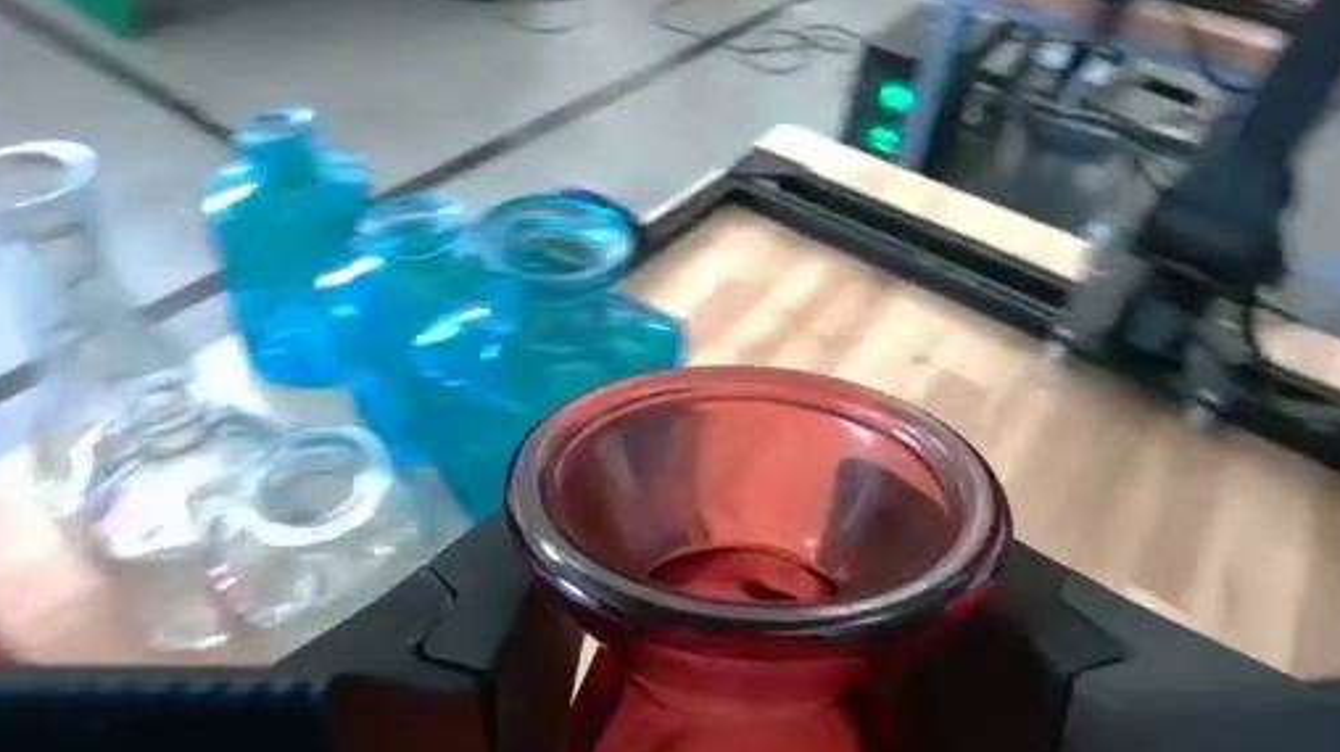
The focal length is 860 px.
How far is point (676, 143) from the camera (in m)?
2.769
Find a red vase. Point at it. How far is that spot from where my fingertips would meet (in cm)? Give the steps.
Where the fingertips would meet: at (733, 502), depth: about 11.0 cm
Red vase: at (763, 526), depth: about 9.4 cm
Forward = object depth - fingertip depth = 9.4 - 11.0 = -1.6 cm
Right of the fingertips: about 0.2 cm
Down from the fingertips: about 0.0 cm
Straight-line distance = sqrt(forward^2 + right^2 + down^2) = sqrt((-1.6)^2 + 0.2^2 + 0.0^2) = 1.6 cm
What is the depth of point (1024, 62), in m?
2.612
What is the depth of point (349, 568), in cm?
21.2
